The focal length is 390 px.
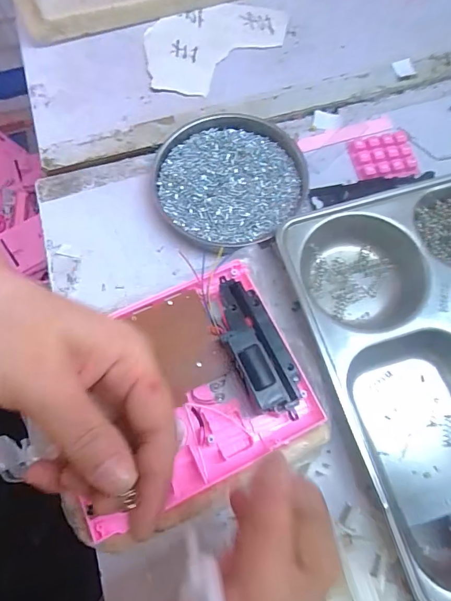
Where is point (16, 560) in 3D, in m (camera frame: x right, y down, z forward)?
(-0.191, 0.238, 0.360)

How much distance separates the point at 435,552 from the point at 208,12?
555 mm

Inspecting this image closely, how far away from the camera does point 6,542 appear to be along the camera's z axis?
364mm

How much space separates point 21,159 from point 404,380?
1.155 metres

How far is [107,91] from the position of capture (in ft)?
1.338

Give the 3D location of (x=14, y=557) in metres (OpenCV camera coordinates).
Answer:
(-0.193, 0.236, 0.361)

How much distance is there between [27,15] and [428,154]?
42.4cm

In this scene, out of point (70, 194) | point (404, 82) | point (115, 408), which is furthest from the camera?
point (404, 82)

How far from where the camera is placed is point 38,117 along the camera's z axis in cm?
39.9

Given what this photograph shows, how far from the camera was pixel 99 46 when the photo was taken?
1.416 ft

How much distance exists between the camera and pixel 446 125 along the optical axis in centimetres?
39.7

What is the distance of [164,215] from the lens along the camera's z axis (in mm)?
357

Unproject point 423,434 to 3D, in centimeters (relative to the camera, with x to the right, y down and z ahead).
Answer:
(15.1, 10.2, 30.1)

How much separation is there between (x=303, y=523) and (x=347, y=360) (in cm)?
15.5

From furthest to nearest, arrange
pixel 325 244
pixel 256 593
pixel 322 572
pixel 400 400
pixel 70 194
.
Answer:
pixel 70 194
pixel 325 244
pixel 400 400
pixel 322 572
pixel 256 593

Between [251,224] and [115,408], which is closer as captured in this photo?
[115,408]

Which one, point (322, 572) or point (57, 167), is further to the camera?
point (57, 167)

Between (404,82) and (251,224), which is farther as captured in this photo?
(404,82)

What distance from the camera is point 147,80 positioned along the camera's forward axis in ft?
1.348

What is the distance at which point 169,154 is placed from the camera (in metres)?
0.366

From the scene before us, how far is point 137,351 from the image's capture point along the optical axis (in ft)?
0.598

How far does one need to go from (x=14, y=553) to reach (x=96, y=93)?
0.453 meters

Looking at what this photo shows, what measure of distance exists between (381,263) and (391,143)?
130mm
